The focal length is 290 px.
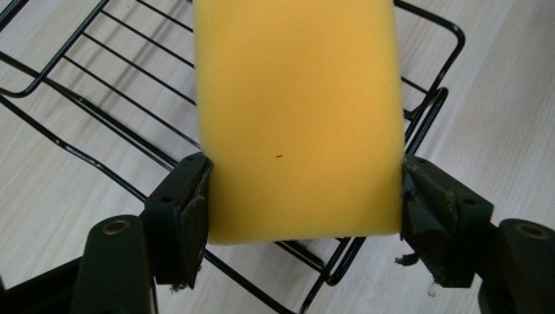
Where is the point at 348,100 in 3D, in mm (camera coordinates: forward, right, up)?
(91, 23, 18)

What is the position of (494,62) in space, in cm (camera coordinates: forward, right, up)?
(18.3, 14.0, 6.2)

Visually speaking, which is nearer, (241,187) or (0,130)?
(241,187)

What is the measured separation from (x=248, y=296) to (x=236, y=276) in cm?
1.3

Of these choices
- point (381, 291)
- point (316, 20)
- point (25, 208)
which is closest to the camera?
point (316, 20)

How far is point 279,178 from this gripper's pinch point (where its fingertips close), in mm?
23

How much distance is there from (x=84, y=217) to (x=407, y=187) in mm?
189

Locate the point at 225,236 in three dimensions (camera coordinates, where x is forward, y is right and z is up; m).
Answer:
(0.095, -0.017, -0.026)

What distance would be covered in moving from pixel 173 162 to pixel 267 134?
4.32 inches

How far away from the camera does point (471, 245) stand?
2.70 inches

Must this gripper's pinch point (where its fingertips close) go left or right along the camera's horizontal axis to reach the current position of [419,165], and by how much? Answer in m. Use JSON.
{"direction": "right", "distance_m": 0.035}

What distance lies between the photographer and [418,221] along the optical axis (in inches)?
2.99

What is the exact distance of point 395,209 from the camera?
0.092 m

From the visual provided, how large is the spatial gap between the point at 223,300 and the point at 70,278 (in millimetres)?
117

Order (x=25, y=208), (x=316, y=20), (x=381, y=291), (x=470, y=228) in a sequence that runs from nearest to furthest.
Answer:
(x=470, y=228), (x=316, y=20), (x=381, y=291), (x=25, y=208)

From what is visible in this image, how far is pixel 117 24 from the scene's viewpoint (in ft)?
0.678

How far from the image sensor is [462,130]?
0.175 meters

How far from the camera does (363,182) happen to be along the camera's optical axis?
0.091 meters

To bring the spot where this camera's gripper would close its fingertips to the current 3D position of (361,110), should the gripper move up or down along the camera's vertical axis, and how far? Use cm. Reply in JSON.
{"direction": "up", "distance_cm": 2.2}

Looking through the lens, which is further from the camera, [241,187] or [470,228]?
[241,187]

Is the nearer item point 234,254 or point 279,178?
point 279,178

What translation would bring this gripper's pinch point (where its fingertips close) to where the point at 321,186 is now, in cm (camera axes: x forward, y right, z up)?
(-2.2, 0.4, -0.2)

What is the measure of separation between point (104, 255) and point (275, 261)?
11.9 cm

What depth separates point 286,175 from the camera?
9.2cm

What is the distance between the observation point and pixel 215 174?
9.5 cm

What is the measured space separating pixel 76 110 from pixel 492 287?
0.237m

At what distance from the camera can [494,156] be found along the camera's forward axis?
0.170 meters
